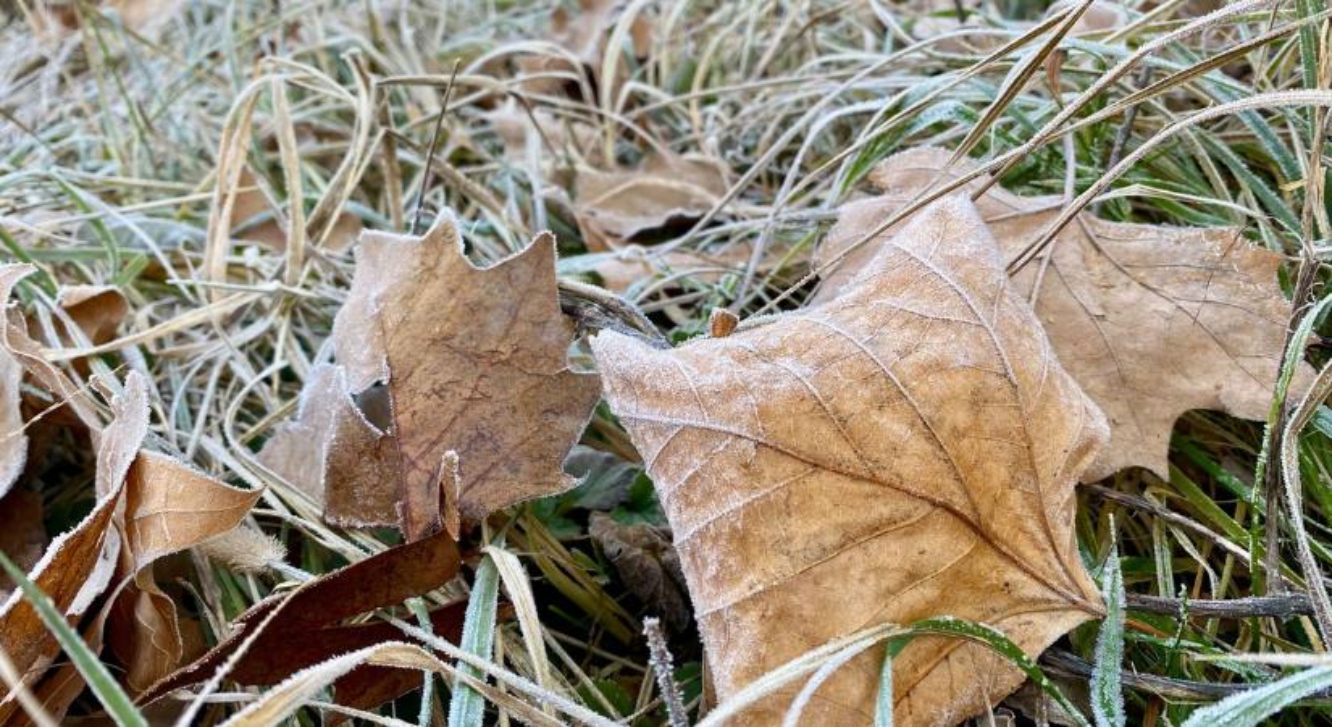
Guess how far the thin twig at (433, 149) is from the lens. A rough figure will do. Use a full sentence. The thin twig at (433, 149) lies at roughly 43 centimeters from the camera.
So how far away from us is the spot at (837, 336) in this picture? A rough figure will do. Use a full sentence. Measured from the camera, the spot at (837, 336) is 34 centimeters away.
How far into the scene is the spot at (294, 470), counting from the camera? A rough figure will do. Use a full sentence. Measured from the camera, the spot at (294, 470) is 41 centimeters away.
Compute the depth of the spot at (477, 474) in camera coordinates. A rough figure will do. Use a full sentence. The estimated depth of the spot at (477, 474) from the camera is 37 centimeters.
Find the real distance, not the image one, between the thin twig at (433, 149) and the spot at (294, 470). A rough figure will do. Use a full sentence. Measured point to point, the thin twig at (433, 149) and the spot at (294, 470) are 10 centimeters apart.
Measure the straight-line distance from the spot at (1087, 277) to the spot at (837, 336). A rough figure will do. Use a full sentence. The spot at (1087, 277) and the spot at (837, 336) sit about 9 centimeters from each other.
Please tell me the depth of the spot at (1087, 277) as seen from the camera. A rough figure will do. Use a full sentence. The estimated depth of the spot at (1087, 277) from the camera is 39 centimeters.
